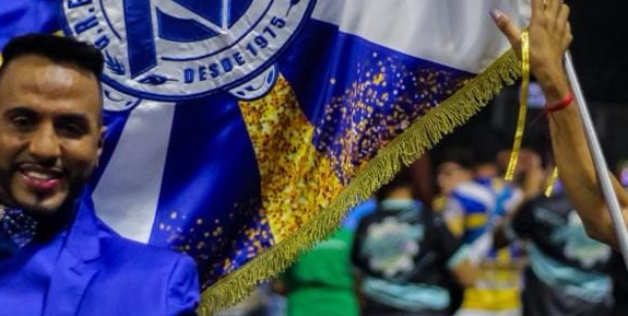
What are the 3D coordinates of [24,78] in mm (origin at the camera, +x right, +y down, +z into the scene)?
(-601, -165, 3751)

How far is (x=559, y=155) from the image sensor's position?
4.52 metres

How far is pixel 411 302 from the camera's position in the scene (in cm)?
916

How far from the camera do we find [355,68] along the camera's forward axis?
485 centimetres

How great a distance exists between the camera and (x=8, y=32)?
4.79 metres

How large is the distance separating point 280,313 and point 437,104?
25.1 ft

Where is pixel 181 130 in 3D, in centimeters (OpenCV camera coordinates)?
(-35, -7, 481)

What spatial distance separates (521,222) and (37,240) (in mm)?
5931

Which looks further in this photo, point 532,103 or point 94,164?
point 532,103

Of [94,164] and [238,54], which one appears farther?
[238,54]

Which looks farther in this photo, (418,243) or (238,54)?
(418,243)

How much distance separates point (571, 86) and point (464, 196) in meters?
5.97

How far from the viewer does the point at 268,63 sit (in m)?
4.84

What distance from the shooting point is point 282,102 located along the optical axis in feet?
15.9

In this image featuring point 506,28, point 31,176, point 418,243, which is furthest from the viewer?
point 418,243

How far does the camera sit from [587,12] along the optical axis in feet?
81.3

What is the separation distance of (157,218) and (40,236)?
40.7 inches

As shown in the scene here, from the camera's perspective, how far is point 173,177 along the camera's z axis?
4831 mm

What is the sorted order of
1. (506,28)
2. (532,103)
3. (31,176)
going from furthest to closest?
(532,103) > (506,28) > (31,176)

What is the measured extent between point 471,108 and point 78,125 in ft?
4.63

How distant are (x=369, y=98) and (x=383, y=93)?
4cm

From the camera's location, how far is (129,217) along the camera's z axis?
4796mm

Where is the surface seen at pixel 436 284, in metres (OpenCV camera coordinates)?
(0.63, 0.65, 9.17)
